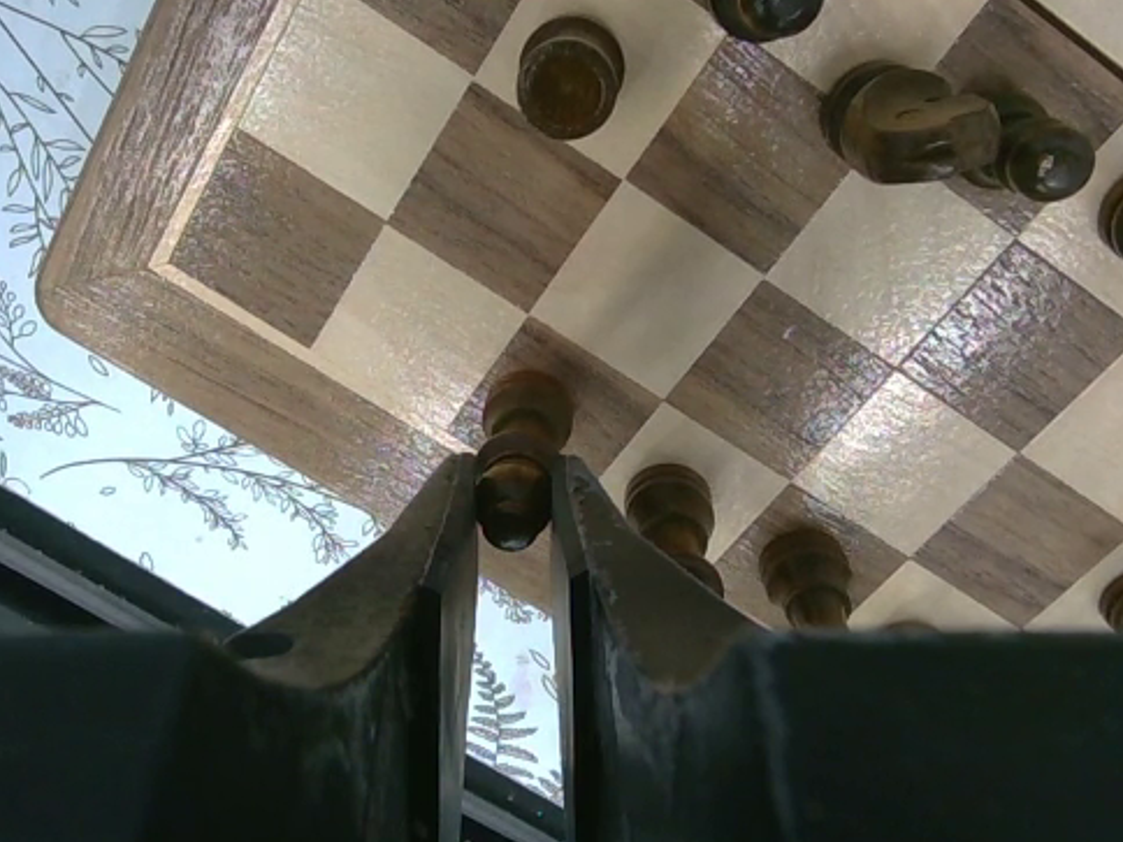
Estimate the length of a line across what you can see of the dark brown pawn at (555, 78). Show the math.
Real size: about 1.4 cm
Edges: (518, 78), (622, 78)
Size in the image = 622 - 518 = 104 px
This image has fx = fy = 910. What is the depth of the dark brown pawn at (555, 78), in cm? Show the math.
Distance from the camera = focal length * real size / size in the image = 910 * 1.4 / 104 = 12.2 cm
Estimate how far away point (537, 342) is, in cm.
17.0
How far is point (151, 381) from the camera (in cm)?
18.0
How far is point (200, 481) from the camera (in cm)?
21.8
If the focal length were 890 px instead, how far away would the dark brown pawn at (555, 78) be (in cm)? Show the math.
Distance from the camera = focal length * real size / size in the image = 890 * 1.4 / 104 = 12.0 cm
